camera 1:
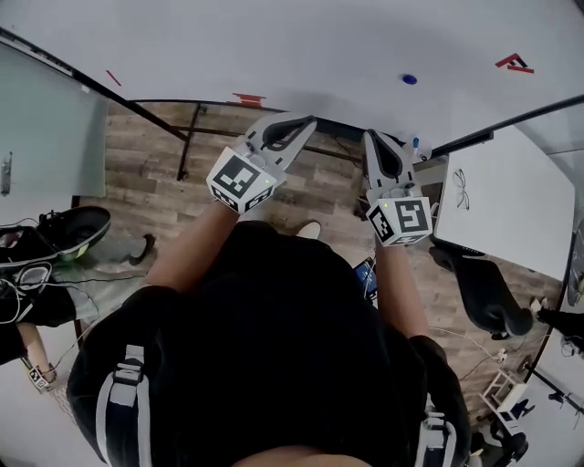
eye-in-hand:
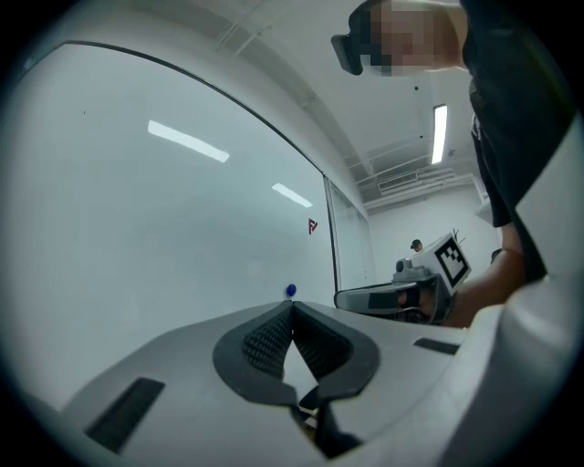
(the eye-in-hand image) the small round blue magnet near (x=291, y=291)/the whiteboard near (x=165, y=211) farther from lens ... The small round blue magnet
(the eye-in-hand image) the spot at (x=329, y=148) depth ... 2175 mm
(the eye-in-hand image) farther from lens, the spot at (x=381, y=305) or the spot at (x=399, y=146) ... The spot at (x=399, y=146)
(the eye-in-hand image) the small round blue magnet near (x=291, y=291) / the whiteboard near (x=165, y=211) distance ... 297 mm
